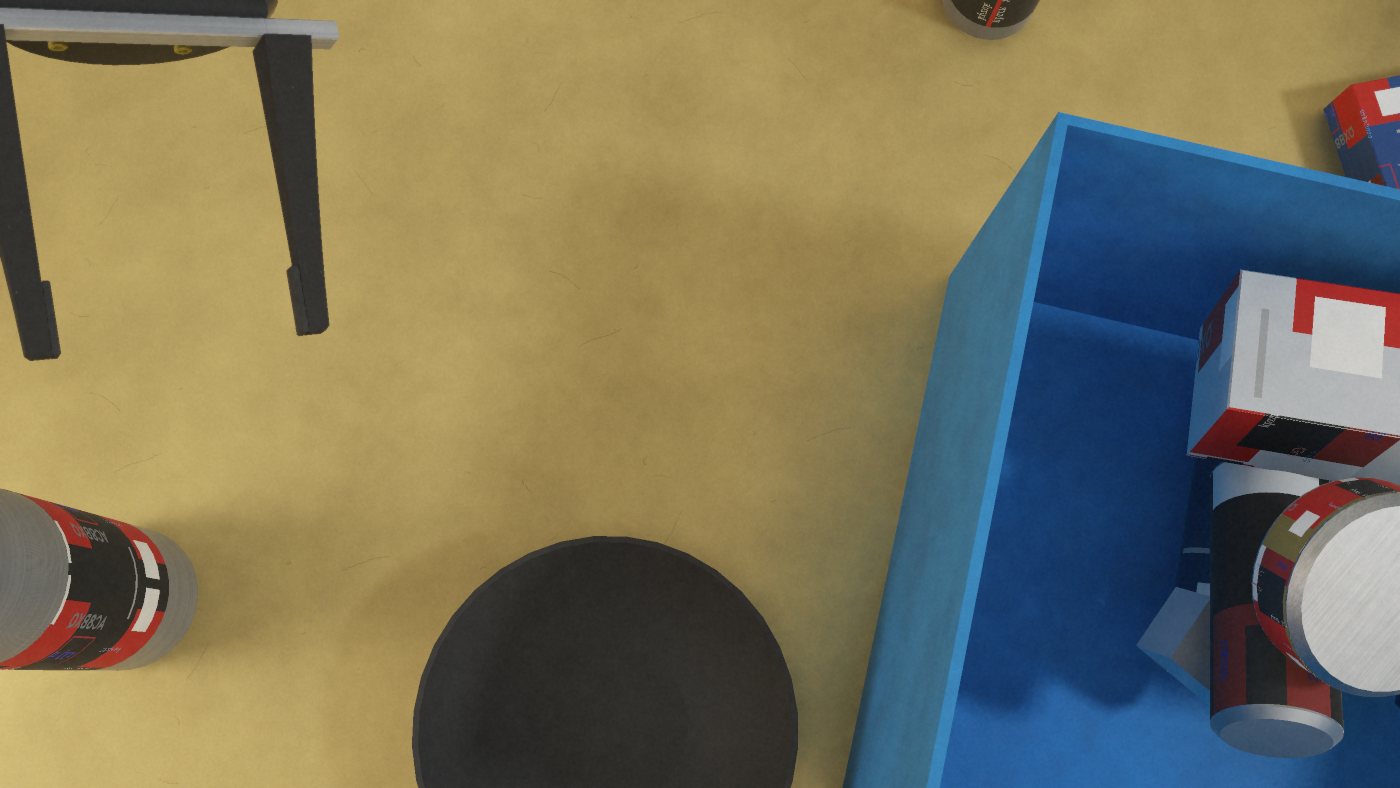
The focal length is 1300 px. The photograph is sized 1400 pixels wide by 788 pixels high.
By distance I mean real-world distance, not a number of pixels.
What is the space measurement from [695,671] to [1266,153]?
445 millimetres

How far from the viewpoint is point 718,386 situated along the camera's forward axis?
72.4cm

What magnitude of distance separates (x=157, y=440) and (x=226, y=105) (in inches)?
7.84

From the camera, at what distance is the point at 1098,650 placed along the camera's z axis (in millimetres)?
692

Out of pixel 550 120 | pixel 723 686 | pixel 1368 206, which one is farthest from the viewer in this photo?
pixel 550 120

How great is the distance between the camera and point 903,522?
68.7 cm

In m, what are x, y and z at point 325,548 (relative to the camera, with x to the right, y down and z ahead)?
(-0.202, 0.083, 0.702)

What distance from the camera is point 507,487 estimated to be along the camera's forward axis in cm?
71.0

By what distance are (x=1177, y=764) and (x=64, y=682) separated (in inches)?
23.11

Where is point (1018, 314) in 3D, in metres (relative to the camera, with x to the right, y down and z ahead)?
(0.124, -0.031, 0.507)

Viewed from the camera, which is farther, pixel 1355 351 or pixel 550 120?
pixel 550 120

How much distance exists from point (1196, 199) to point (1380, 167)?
0.763 feet

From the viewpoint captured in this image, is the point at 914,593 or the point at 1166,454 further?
the point at 1166,454

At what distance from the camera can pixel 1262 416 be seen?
0.55 meters

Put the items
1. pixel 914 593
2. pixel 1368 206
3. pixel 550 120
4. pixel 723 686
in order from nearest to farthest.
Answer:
pixel 1368 206, pixel 914 593, pixel 723 686, pixel 550 120

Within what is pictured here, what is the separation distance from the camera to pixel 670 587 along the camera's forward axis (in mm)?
670

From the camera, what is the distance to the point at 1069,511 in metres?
0.71

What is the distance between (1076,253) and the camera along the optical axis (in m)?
0.65

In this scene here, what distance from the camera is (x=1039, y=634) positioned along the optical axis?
694mm

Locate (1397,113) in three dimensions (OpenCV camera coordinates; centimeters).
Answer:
(39.1, -15.7, 72.7)

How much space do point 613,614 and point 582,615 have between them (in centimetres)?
1.6

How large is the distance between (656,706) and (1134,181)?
35.3cm
